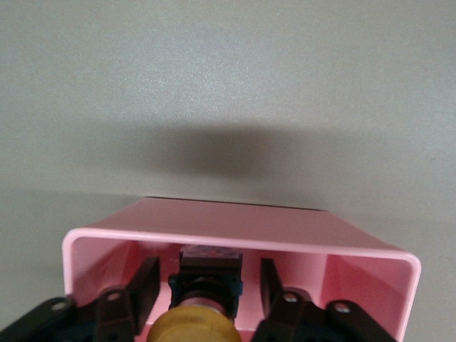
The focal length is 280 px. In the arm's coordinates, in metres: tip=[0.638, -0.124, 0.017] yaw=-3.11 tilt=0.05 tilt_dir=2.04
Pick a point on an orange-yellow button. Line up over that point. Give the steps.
Orange-yellow button: pixel (200, 323)
Spot straight below the gripper: (212, 257)
Offset right in the image ≈ -0.002 m
Offset up in the image ≈ 0.014 m (as if seen from straight overhead; perspective puts the point's pixel below the landing spot)
Image right, in the arm's axes = (cos(yaw), sin(yaw)) = (cos(-3.11), sin(-3.11)) = (-1.000, -0.032)
Image up, in the arm's axes = (-sin(yaw), cos(yaw)) = (0.032, -1.000)
Move = offset right × image right + offset up × image up = -0.002 × (-1.000, -0.032) + 0.014 × (0.032, -1.000) = (0.002, -0.014) m
New position = tip + move = (0.638, -0.124) + (0.002, -0.014) = (0.640, -0.138) m
Distance to move = √(0.002² + (-0.014)²) = 0.014 m
Lined up before the move (within 0.02 m)? 0.014 < 0.02, so yes
